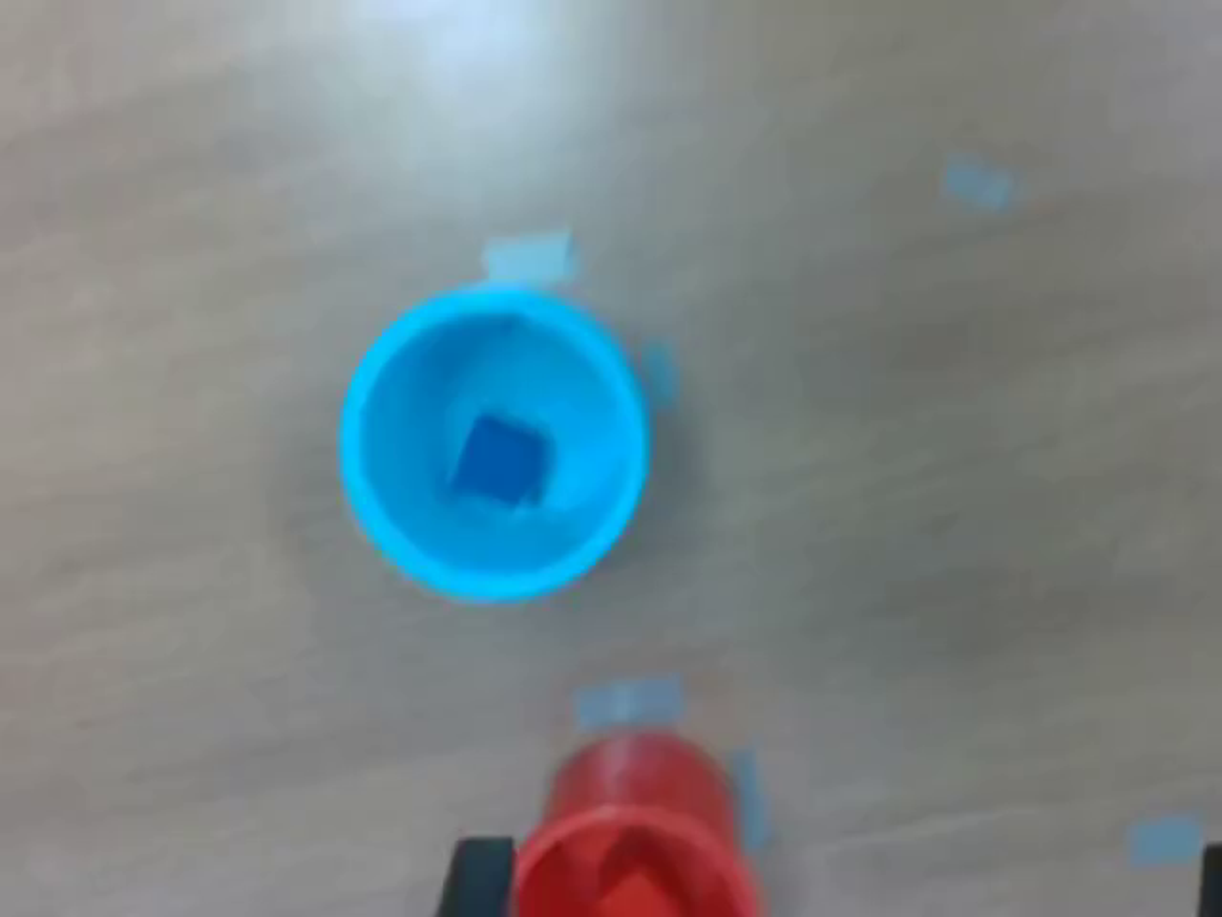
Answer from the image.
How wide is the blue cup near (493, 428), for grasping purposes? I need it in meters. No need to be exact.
0.10 m
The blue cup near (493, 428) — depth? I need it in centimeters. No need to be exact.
42 cm
